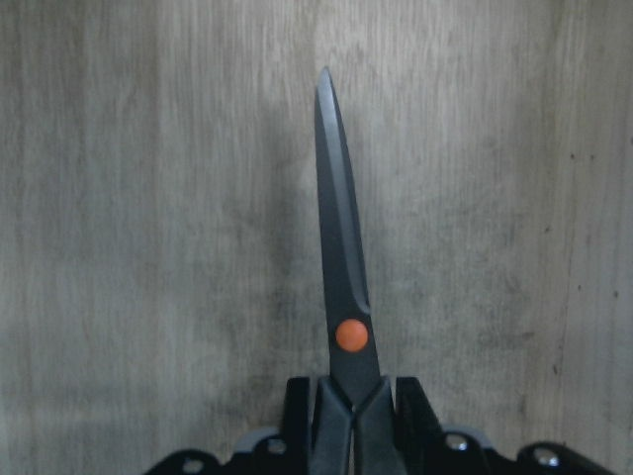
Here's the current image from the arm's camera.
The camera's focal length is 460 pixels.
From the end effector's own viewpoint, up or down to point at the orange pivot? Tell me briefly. Looks like up.
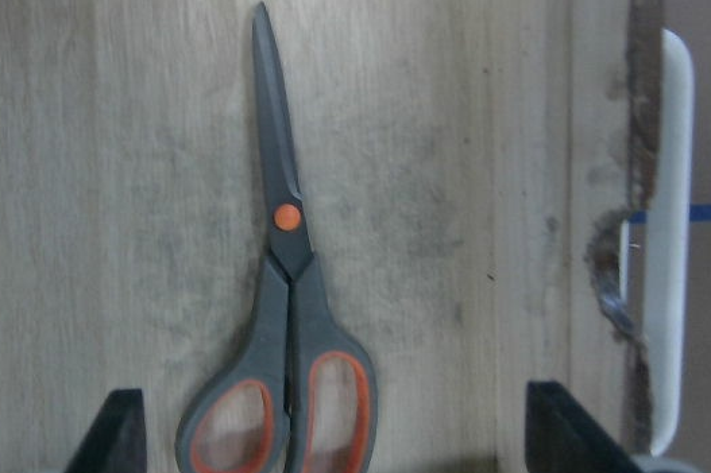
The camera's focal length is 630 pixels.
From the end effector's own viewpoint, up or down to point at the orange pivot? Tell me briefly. Looks like up.
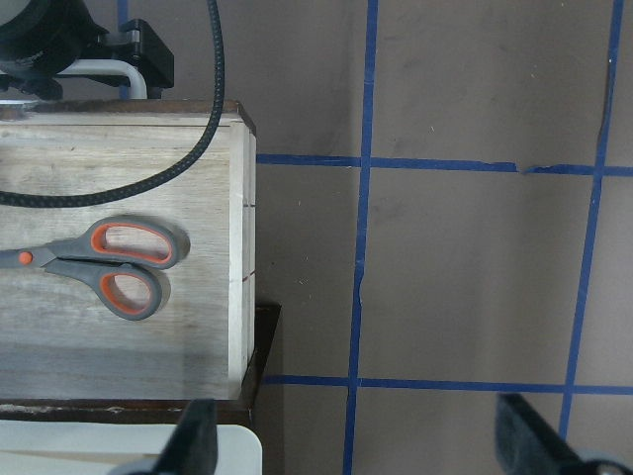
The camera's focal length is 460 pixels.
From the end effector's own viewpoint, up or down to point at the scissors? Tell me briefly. Looks like up.
